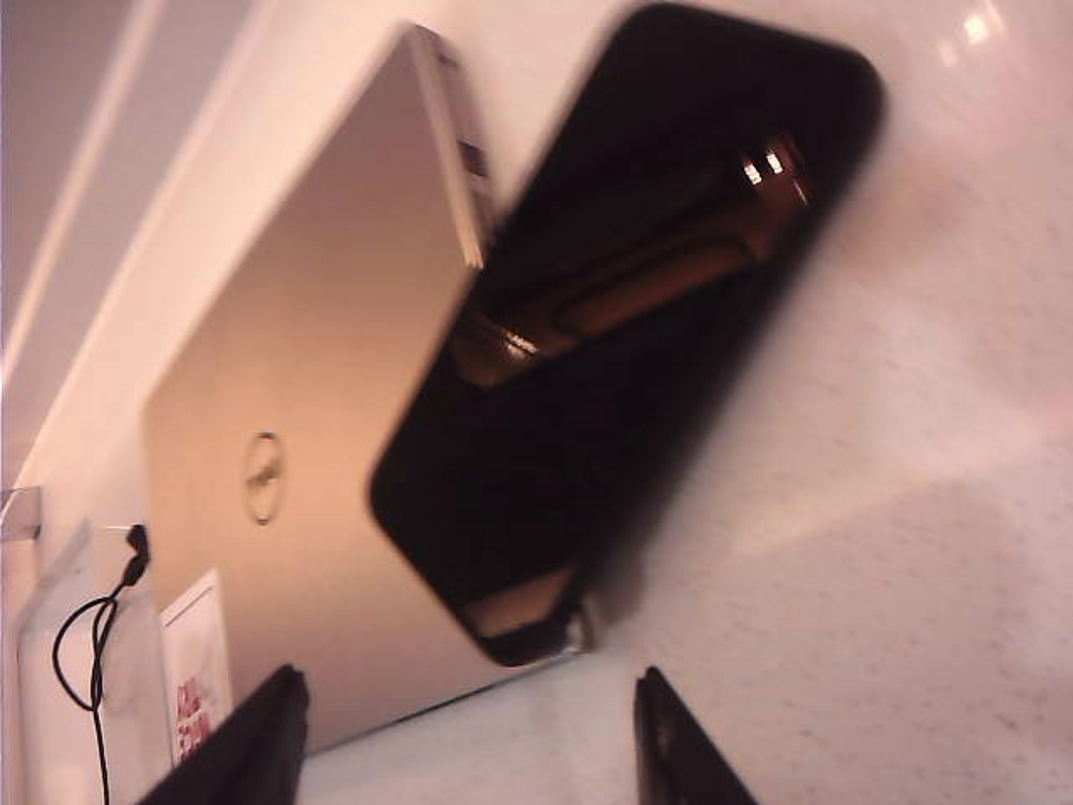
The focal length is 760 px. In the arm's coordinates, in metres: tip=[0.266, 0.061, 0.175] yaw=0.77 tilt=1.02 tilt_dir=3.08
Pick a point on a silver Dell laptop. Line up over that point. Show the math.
Silver Dell laptop: pixel (274, 415)
Going straight down, the gripper lands at: (849, 625)
Error right in the picture ≈ -0.241 m
Error up in the picture ≈ 0.059 m
Picture right, in the arm's axes = (cos(yaw), sin(yaw)) = (cos(0.77), sin(0.77)) = (0.718, 0.696)
Picture up, in the arm's axes = (-sin(yaw), cos(yaw)) = (-0.696, 0.718)
Move = error right × picture right + error up × picture up = -0.241 × (0.718, 0.696) + 0.059 × (-0.696, 0.718) = (-0.214, -0.125) m
Target = tip + move = (0.266, 0.061) + (-0.214, -0.125) = (0.052, -0.064) m
Length of the move = √((-0.214)² + (-0.125)²) = 0.248 m
Lined up before moving (within 0.02 m)? 0.248 ≥ 0.02, so no
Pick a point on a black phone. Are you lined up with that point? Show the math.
Black phone: pixel (713, 135)
Going straight down, the gripper lands at: (849, 625)
Error right in the picture ≈ -0.022 m
Error up in the picture ≈ 0.112 m
Picture right, in the arm's axes = (cos(yaw), sin(yaw)) = (cos(0.77), sin(0.77)) = (0.718, 0.696)
Picture up, in the arm's axes = (-sin(yaw), cos(yaw)) = (-0.696, 0.718)
Move = error right × picture right + error up × picture up = -0.022 × (0.718, 0.696) + 0.112 × (-0.696, 0.718) = (-0.094, 0.065) m
Target = tip + move = (0.266, 0.061) + (-0.094, 0.065) = (0.172, 0.126) m
Length of the move = √((-0.094)² + 0.065²) = 0.114 m
Lined up (within 0.02 m)? 0.114 ≥ 0.02, so no
